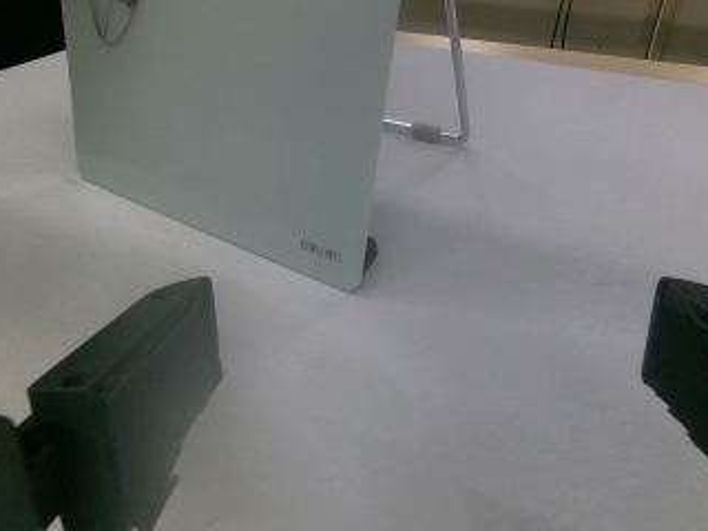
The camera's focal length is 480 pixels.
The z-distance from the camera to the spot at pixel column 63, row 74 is 477 mm.
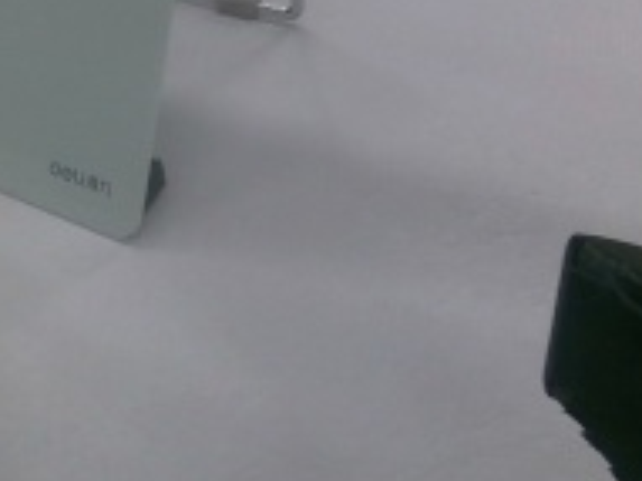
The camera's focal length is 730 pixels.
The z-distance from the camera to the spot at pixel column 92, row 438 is 155 mm.
